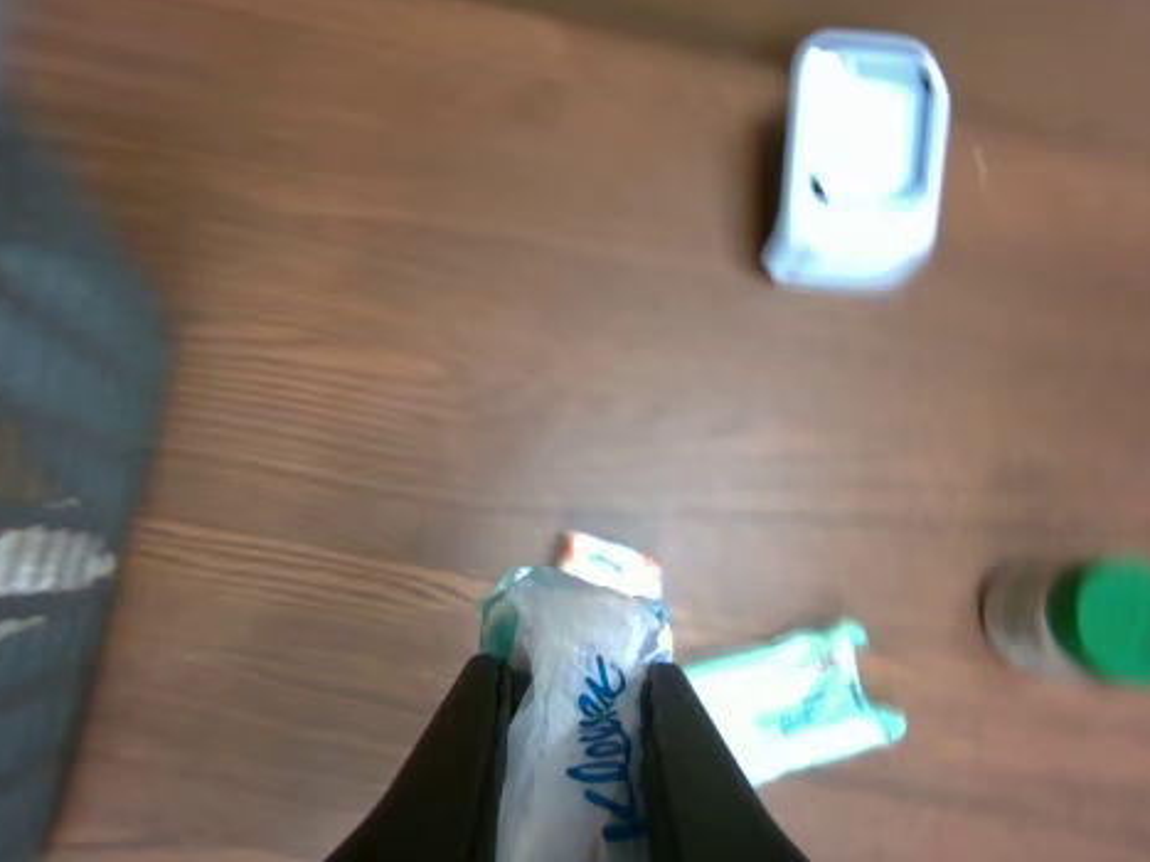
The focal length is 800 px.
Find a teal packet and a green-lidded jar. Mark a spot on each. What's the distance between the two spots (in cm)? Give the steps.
Teal packet: at (779, 690), depth ≈ 44.6 cm
Green-lidded jar: at (1092, 619), depth ≈ 41.1 cm
Gap across the image ≈ 16.1 cm
Depth gap = 44.6 − 41.1 = 3.5 cm
Total distance = √(gap across the image² + depth gap²) = √(16.1² + 3.5²) = 16.5 cm
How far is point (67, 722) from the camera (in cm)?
41.0
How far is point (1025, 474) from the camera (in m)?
0.52
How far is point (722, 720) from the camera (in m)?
0.45
